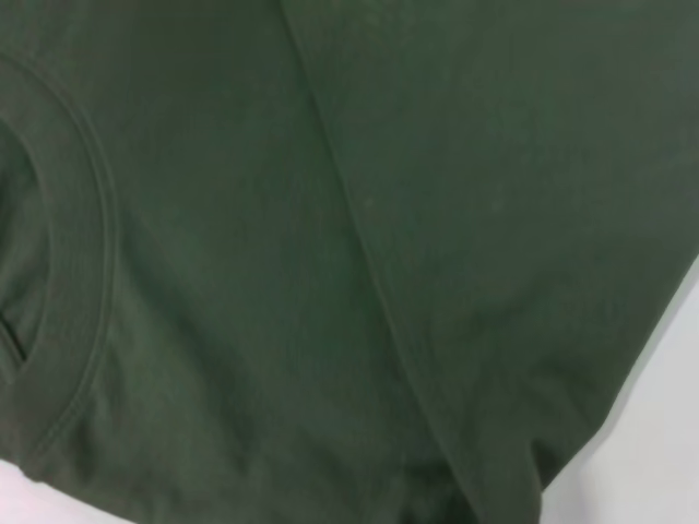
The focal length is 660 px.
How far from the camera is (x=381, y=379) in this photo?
217 mm

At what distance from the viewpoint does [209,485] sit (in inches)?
8.56

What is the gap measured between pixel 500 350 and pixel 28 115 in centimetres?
19.1

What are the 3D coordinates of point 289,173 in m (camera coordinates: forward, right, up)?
(0.231, -0.023, 0.032)

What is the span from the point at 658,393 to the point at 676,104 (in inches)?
3.66

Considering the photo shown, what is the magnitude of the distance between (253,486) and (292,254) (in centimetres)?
7.7

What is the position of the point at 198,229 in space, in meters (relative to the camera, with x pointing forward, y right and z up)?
(0.233, -0.055, 0.012)

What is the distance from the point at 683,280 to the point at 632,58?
2.92 inches

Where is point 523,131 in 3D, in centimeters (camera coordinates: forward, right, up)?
(22.1, 5.6, 4.4)

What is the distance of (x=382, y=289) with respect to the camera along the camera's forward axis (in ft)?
0.724

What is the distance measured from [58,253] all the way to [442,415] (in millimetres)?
147

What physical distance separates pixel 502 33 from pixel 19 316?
0.645ft

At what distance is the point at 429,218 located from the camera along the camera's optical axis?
0.222m

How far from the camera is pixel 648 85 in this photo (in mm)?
218

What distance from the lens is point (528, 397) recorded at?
0.691 ft

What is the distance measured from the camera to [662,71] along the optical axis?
0.218m

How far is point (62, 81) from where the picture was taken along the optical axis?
9.80 inches

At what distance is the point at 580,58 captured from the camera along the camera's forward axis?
222mm
